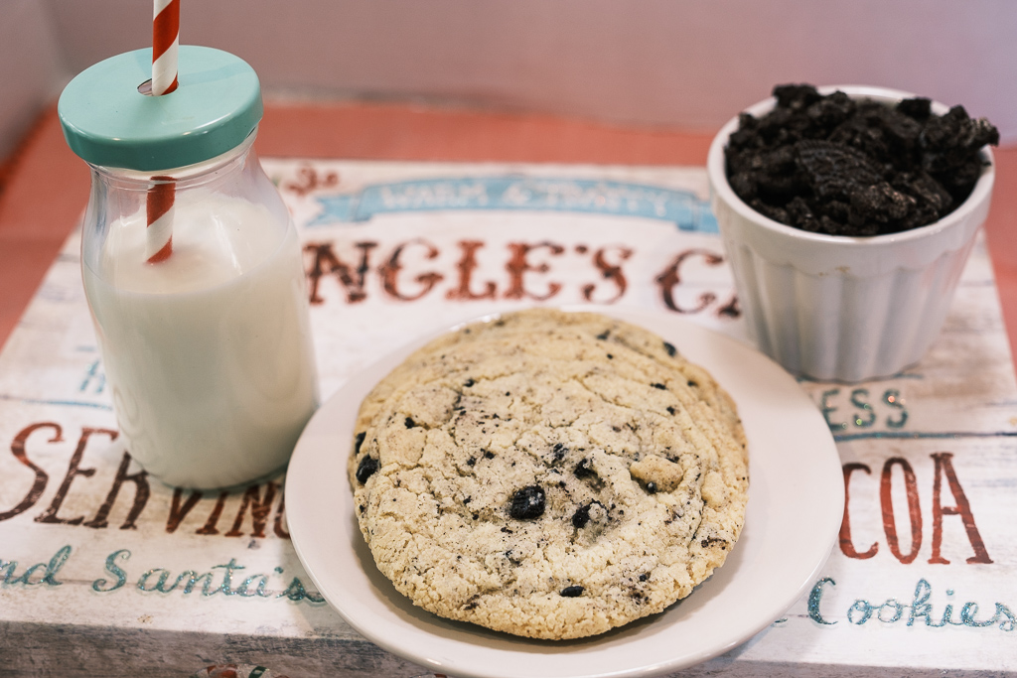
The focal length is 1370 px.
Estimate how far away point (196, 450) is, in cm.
42.2
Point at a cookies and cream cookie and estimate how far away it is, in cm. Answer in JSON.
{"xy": [547, 474], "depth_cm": 38.5}
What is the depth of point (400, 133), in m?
0.651
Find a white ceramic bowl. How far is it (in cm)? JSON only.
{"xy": [843, 276], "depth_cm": 43.7}
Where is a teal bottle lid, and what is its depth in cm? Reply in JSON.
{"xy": [163, 118], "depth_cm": 36.2}
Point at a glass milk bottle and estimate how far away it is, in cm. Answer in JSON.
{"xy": [193, 268], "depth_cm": 38.7}
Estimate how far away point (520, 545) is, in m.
0.371
